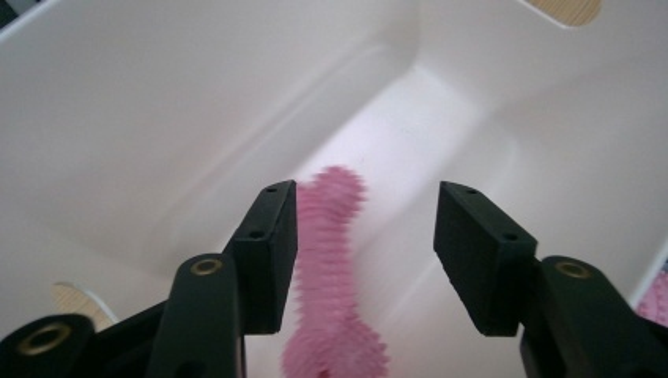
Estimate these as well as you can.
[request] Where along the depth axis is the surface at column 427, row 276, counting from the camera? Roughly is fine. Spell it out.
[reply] Twenty-two centimetres.
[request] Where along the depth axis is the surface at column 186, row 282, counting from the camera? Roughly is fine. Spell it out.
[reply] Six centimetres.
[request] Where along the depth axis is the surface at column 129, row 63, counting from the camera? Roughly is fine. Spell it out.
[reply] Fourteen centimetres.
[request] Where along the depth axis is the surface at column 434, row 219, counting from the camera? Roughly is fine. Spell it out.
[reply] Twenty-three centimetres.
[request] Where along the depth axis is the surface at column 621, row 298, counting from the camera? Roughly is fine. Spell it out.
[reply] Six centimetres.
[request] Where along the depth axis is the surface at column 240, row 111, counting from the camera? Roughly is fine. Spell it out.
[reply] Twenty-two centimetres.
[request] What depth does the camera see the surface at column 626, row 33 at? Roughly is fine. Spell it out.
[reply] Sixteen centimetres.
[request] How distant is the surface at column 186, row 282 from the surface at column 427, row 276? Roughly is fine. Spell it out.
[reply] Nineteen centimetres.
